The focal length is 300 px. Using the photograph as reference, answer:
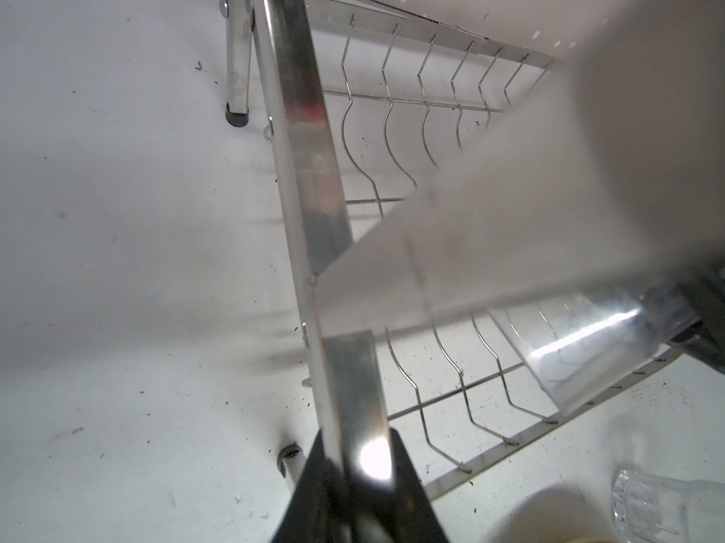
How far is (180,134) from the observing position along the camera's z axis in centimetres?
20.7

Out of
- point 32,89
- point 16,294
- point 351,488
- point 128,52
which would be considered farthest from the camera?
point 128,52

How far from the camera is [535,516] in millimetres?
257

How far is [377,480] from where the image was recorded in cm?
6.6

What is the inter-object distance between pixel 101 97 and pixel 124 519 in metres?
0.232

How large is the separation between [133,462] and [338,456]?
162 mm

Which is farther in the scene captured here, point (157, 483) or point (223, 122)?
point (223, 122)

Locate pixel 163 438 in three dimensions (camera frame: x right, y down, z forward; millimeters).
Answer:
(-110, 86, 168)

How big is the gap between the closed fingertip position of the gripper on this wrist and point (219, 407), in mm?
123

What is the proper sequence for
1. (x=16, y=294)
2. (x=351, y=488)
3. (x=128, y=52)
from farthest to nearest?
1. (x=128, y=52)
2. (x=16, y=294)
3. (x=351, y=488)

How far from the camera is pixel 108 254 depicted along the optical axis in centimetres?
17.5

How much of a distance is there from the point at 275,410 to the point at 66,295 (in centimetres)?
13.1

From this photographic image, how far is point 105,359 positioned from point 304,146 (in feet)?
0.565

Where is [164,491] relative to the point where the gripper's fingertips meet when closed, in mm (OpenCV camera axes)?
(-103, 61, 68)

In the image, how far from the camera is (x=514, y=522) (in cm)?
24.7

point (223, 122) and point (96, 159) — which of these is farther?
point (223, 122)

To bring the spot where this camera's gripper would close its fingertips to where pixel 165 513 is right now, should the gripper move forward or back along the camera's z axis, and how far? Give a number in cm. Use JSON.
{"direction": "forward", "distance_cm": 6.7}

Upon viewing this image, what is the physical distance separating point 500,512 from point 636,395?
0.227m

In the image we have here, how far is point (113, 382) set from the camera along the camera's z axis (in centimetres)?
16.4

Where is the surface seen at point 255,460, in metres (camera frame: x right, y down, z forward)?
(-0.064, 0.106, 0.184)

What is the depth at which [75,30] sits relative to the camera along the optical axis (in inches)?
7.65

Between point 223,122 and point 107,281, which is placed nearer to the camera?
point 107,281

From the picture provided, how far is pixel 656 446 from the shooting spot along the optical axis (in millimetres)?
342

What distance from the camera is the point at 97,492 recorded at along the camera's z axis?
153mm

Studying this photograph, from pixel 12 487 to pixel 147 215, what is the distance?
0.456 ft

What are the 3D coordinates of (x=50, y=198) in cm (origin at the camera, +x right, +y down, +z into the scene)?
(-17.9, -3.9, 17.0)

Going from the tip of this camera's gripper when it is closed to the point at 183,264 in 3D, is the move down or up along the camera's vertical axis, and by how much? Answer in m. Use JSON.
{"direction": "up", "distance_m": 0.053}
